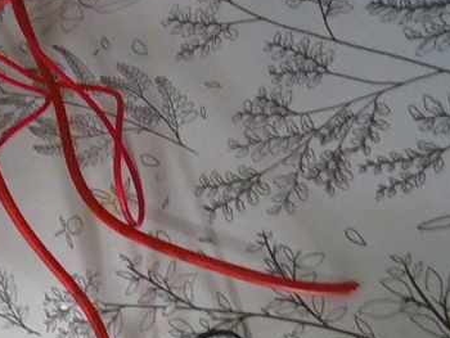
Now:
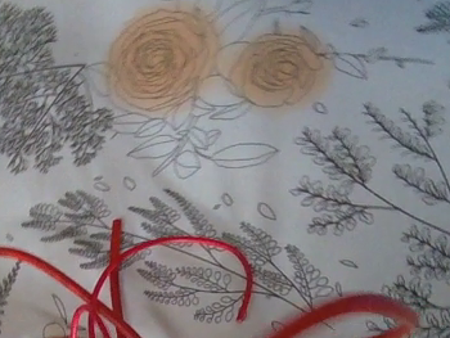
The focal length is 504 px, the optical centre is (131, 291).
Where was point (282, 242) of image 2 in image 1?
[152, 75]
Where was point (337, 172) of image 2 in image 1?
out of view
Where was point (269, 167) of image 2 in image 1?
[143, 3]
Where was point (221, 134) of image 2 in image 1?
out of view
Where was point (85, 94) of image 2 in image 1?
out of view
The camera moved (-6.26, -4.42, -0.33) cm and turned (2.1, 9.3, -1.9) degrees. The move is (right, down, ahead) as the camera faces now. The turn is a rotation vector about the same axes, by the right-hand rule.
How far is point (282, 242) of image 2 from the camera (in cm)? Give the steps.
In image 1: (152, 75)
Lens distortion: small
With the camera's turn undone = (152, 75) rotated by (-2.1, -9.3, 1.9) degrees = (77, 95)
Shift in x = 77 - 282 = -205 px
Pixels from centre = 77 - 131 = -54 px
Depth = (focal length * move right - pixels from centre * move ahead) / shift = (504 * (-6.26) - (-54) * (-0.33)) / (-205) = (-3155.04 - 17.82) / (-205) = -3172.86 / (-205) = 15.5 cm
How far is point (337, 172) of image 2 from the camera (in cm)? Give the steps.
In image 1: out of view, so can't triangulate
Depth: about 15.3 cm
